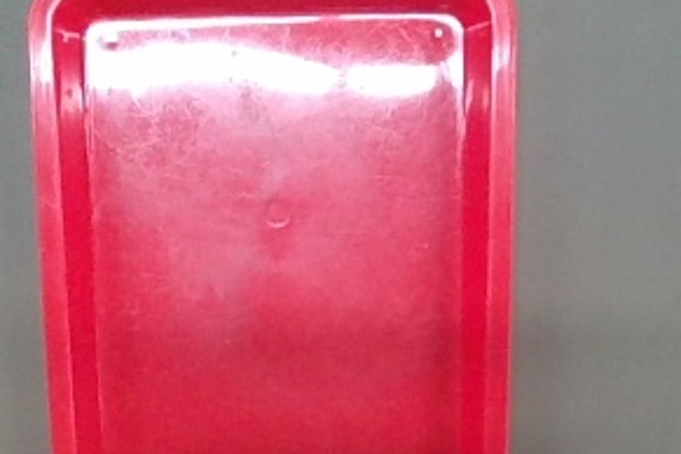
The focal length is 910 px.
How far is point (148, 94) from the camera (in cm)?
52.5
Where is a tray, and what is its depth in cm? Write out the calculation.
Pixel: (52, 221)
Opposite edges: (40, 253), (513, 253)
Apparent size = 513 − 40 = 473 px
True size ≈ 26.8 cm
Distance from the camera = focal length × true size / apparent size = 910 × 26.8 / 473 = 51.6 cm
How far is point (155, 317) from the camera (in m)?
0.55
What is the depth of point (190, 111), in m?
0.53
